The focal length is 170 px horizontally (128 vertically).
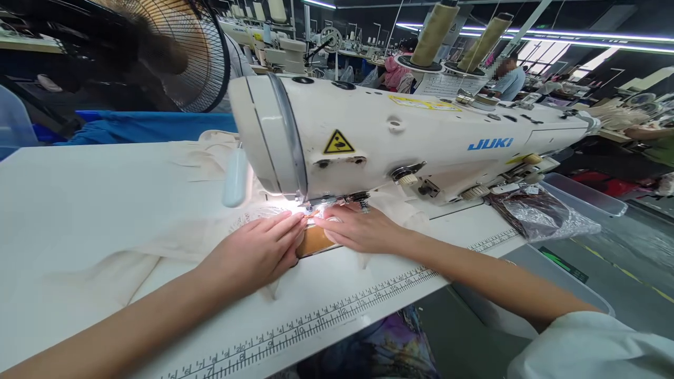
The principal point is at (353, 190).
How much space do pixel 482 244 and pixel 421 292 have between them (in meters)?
0.174

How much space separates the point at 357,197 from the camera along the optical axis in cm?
20.4

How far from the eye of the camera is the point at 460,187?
288 mm

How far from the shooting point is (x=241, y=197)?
163 mm

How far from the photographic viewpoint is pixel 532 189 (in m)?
0.408

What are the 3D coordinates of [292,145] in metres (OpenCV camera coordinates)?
(-0.035, -0.034, 0.095)

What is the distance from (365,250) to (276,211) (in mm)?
170

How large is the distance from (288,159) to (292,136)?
1.8cm

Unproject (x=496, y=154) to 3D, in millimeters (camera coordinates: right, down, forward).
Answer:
(163, -53, 189)

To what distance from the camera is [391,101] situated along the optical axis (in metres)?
0.131

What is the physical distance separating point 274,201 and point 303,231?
100 millimetres

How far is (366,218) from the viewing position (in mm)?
245

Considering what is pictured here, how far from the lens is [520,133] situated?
0.180 metres

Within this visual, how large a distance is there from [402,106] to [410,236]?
0.692 feet

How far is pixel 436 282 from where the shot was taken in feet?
0.811

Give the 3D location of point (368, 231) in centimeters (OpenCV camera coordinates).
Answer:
(2.3, 7.9, 23.4)

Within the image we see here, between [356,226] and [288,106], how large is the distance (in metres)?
0.200

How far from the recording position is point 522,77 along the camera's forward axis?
5.609ft

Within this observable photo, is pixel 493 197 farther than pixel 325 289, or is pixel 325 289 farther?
pixel 493 197
